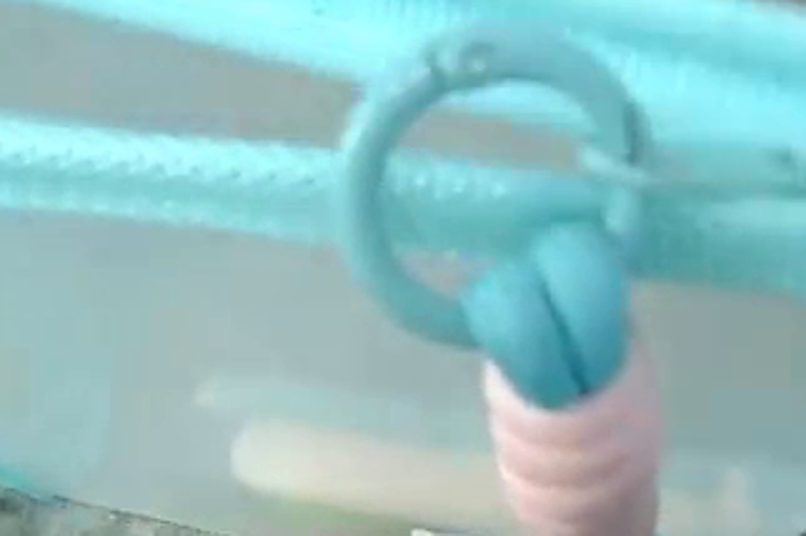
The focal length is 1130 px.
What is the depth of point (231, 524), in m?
0.201
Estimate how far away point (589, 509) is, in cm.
9.9
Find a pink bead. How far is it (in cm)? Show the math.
Location: (564, 449)
Edges: (498, 472), (660, 453)
Span in pixels = sqrt((660 - 498)**2 + (472 - 453)**2) = 163 px
Physical span ~ 1.4 cm
Distance = focal length * physical span / span in pixels = 1130 * 1.4 / 163 = 9.7 cm
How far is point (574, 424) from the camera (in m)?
0.091
